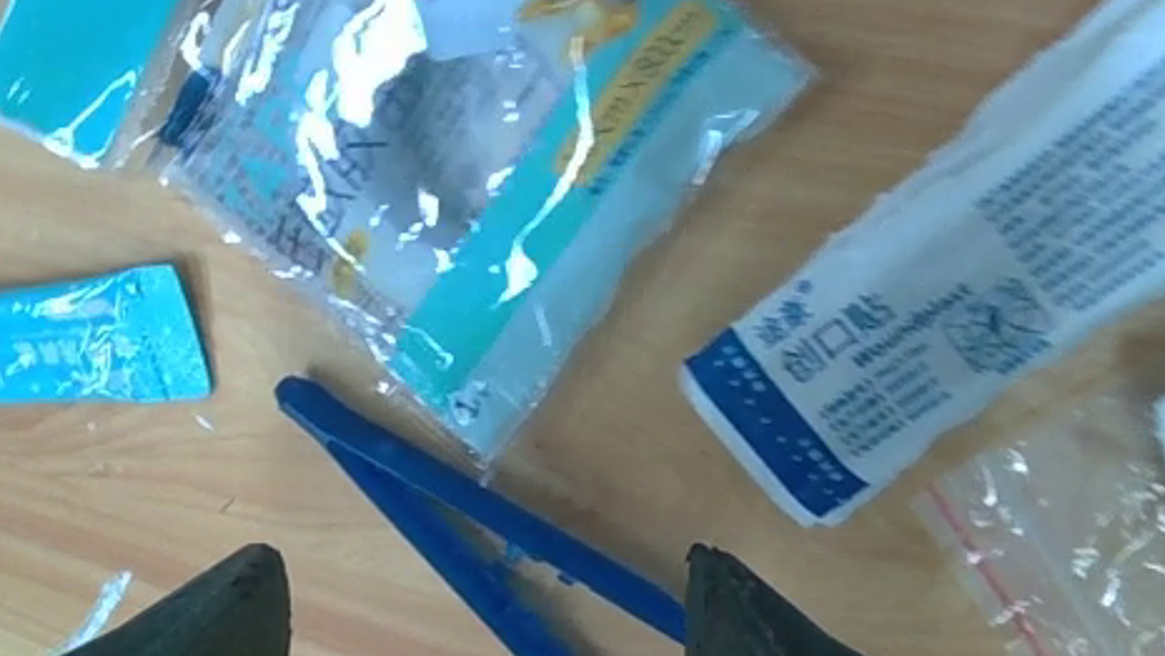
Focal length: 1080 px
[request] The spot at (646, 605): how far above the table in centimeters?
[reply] around 0.0 cm
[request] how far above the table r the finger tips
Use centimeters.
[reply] around 2.9 cm
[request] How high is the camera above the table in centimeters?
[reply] around 15.4 cm
